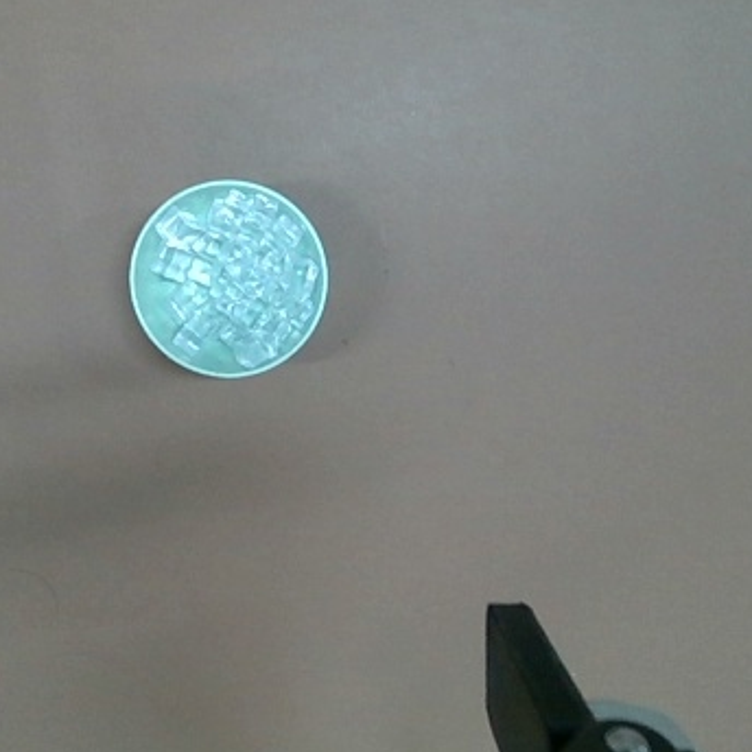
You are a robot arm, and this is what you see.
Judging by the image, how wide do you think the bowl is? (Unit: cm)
14 cm
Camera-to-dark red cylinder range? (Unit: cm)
I can't spot any dark red cylinder.
